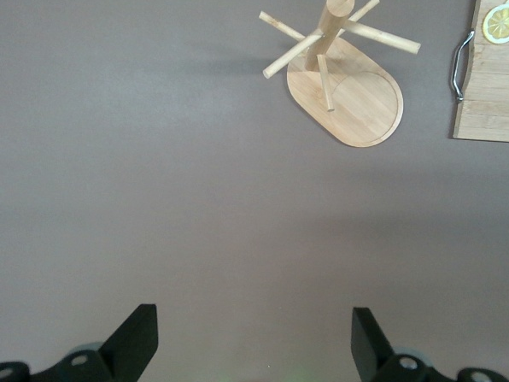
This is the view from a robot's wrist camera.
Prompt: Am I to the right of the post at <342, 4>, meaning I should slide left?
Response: No.

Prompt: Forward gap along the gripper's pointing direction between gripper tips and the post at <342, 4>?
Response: About 13.9 cm.

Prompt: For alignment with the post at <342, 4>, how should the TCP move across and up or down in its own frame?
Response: Right 6.8 cm; up 21.9 cm.

